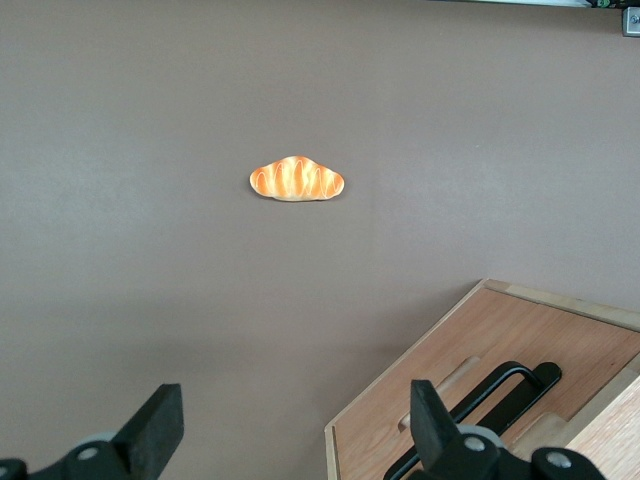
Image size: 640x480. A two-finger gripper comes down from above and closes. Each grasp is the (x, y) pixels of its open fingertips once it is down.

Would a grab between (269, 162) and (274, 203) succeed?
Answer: Yes

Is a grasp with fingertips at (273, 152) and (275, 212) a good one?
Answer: Yes

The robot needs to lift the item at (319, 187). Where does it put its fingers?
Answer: [[295, 152], [300, 208]]

